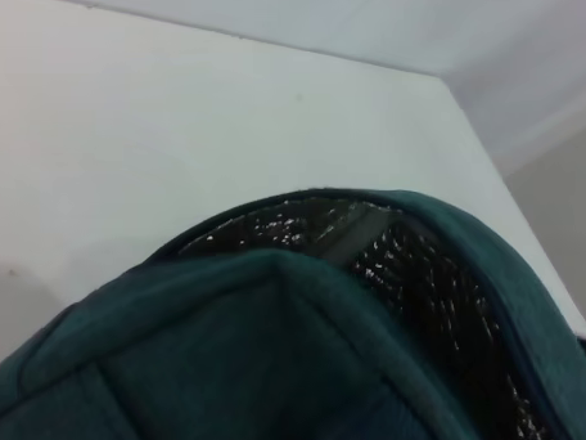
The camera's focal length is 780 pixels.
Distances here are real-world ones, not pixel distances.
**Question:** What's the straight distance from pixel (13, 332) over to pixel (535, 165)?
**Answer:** Just about 133.5 cm.

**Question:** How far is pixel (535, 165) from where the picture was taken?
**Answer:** Its depth is about 150.6 cm.

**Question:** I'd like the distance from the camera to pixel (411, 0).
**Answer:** 62.6 cm.

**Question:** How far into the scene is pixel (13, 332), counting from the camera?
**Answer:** It's roughly 30.7 cm from the lens.

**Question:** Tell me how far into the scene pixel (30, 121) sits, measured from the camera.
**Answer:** Depth: 37.2 cm.

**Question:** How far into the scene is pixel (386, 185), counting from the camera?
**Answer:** It's roughly 62.5 cm from the lens.

